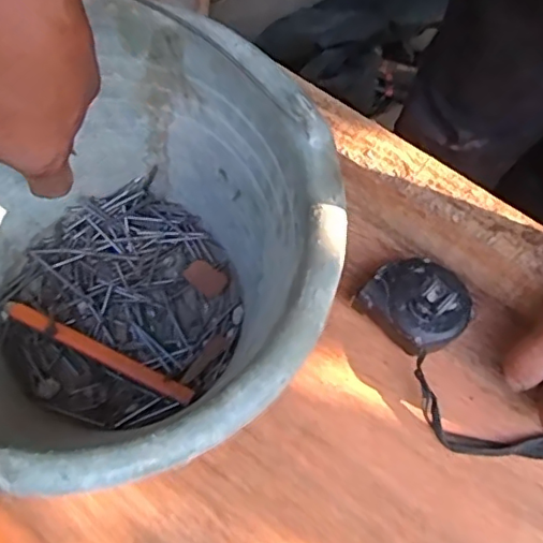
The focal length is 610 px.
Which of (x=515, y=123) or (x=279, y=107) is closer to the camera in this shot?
(x=279, y=107)

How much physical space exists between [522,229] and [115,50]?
276mm

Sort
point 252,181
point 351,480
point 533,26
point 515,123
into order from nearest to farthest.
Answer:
point 252,181, point 351,480, point 533,26, point 515,123

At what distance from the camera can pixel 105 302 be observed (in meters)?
0.411

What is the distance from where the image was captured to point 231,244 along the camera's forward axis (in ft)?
1.370

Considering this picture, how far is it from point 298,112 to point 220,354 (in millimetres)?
177

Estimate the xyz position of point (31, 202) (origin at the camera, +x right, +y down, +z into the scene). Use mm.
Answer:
(-161, -46, 406)

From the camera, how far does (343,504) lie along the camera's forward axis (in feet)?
1.266

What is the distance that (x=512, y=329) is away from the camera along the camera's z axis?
428 mm

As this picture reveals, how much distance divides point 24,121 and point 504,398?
13.40 inches

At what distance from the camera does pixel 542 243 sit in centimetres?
40.1

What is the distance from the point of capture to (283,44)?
1043 millimetres

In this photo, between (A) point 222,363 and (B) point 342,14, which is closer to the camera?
(A) point 222,363

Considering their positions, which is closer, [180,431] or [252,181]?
[180,431]

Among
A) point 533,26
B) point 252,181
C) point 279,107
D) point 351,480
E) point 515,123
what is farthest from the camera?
point 515,123

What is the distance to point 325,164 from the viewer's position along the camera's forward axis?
0.950 ft

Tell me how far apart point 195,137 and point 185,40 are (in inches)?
2.53

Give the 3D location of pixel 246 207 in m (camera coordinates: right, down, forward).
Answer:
(-0.016, -0.039, 0.375)

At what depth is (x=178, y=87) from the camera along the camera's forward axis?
353mm

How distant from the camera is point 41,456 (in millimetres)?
230

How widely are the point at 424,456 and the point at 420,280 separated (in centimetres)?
11.4

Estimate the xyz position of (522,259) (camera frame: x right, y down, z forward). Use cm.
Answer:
(16.0, -0.8, 39.7)
